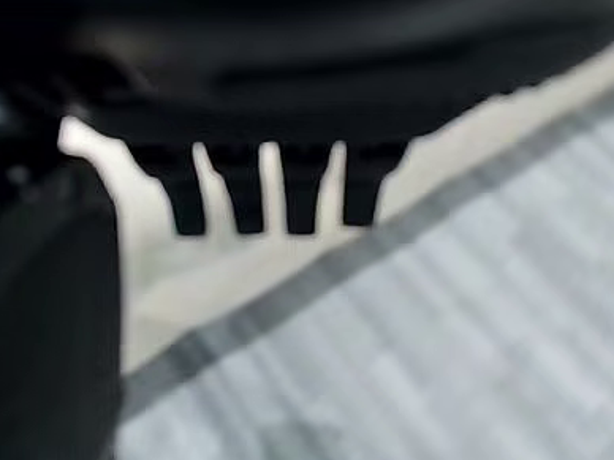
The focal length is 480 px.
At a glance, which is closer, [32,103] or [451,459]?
[32,103]

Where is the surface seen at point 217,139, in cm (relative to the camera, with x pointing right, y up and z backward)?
(-1.5, 1.5, -8.0)

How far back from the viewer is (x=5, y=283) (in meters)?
0.063

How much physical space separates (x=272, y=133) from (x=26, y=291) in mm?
43

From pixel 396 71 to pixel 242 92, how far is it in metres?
0.020

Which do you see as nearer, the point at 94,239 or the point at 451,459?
the point at 94,239

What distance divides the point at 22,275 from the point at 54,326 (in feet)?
0.035

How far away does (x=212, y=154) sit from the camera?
0.331 feet

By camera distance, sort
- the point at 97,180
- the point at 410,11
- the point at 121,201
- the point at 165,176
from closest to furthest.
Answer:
the point at 410,11 → the point at 97,180 → the point at 165,176 → the point at 121,201

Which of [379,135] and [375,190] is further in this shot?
[375,190]

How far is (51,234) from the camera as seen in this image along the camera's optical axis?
6.9cm

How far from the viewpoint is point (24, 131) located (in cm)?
6.5

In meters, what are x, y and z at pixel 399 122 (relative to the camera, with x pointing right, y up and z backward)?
(0.014, 0.017, -0.075)

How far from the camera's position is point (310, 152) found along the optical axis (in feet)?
0.331

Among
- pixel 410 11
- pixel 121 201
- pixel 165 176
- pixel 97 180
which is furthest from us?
pixel 121 201

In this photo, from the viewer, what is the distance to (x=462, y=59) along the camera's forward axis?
6.2cm

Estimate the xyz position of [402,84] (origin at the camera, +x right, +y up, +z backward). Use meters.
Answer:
(0.013, 0.019, -0.064)

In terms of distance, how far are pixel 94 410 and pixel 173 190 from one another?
0.056 m

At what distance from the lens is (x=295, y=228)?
0.132 meters

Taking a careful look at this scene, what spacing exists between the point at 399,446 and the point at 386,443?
1.5 centimetres

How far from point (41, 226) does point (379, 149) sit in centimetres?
6.6

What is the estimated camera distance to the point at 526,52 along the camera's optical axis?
0.063 metres

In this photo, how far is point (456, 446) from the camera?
1.893 feet
